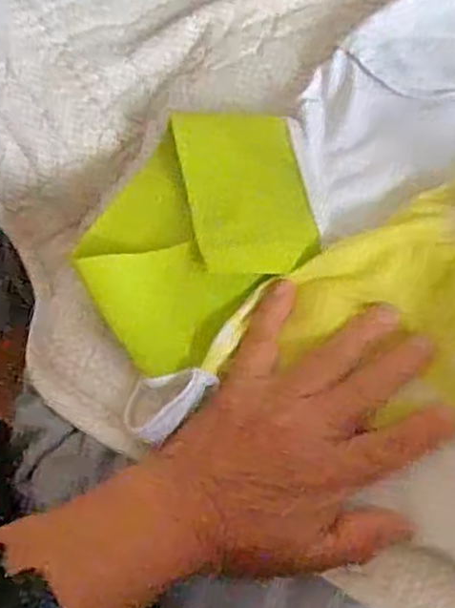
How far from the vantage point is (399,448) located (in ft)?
1.12

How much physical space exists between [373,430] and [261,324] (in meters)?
0.08

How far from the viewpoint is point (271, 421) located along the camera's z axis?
1.122ft

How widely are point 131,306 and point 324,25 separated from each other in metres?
0.22

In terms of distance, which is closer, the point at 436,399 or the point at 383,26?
the point at 436,399

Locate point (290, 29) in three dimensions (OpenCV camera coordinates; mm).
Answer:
(38, -167, 448)

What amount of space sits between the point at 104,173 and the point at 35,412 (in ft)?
0.52

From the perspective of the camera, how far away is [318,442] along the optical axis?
1.105 feet

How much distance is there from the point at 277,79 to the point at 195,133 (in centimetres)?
6.8

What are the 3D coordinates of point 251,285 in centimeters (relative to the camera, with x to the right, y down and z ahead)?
(1.2, -0.9, 36.9)

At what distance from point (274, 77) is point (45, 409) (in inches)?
9.40

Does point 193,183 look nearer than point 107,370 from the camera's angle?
No

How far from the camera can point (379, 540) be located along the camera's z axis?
331 millimetres

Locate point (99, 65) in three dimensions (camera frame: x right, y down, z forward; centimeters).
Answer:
(-7.7, -14.4, 44.1)

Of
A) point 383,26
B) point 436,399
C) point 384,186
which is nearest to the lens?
point 436,399

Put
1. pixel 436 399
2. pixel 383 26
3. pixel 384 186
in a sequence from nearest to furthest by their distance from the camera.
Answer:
pixel 436 399 → pixel 384 186 → pixel 383 26

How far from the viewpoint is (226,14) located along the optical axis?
0.46m

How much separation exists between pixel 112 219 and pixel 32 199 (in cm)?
9.9

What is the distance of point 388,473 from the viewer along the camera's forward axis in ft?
1.11

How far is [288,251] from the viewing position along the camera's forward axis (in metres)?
0.37

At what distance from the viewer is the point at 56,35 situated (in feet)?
1.44

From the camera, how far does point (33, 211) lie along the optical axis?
0.45 m

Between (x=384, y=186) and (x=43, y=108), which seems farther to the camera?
(x=43, y=108)
